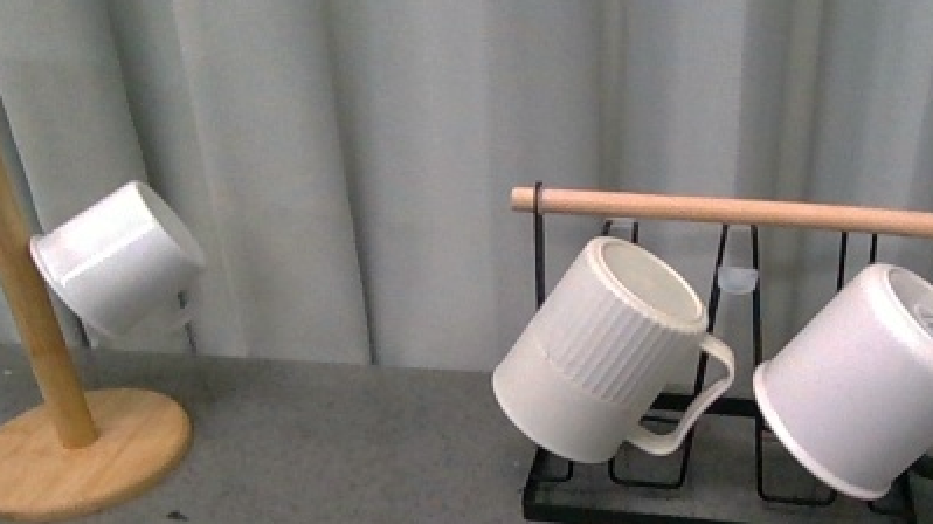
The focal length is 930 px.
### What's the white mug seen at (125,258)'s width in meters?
0.080 m.

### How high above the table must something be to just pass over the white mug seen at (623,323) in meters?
0.161 m.

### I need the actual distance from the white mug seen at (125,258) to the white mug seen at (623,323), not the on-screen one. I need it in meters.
0.288 m.

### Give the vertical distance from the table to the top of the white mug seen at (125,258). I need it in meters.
0.168 m.

